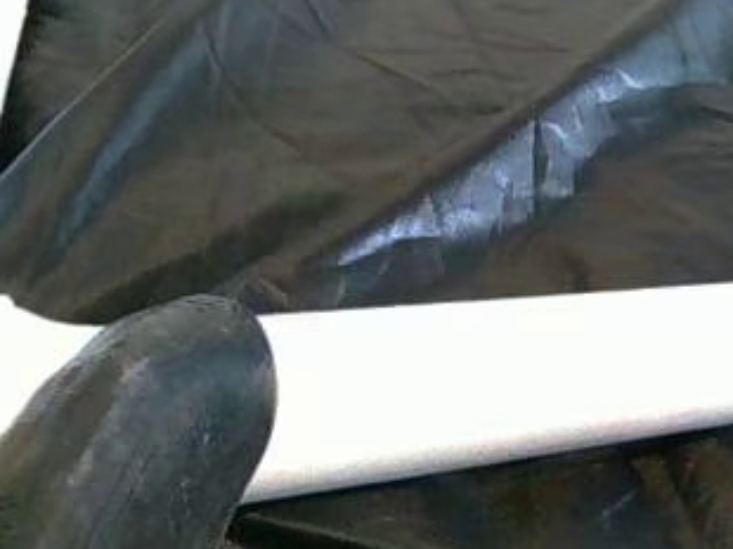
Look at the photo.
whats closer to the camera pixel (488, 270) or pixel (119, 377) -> pixel (119, 377)
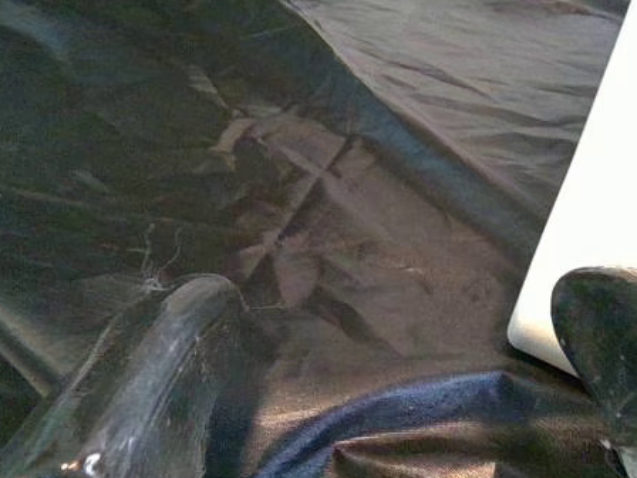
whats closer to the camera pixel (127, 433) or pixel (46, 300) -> pixel (127, 433)
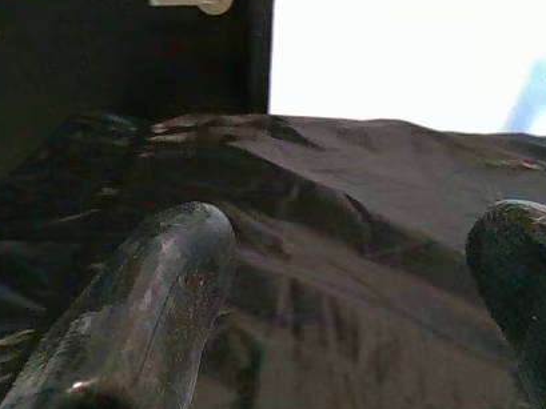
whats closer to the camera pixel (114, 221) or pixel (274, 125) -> pixel (114, 221)
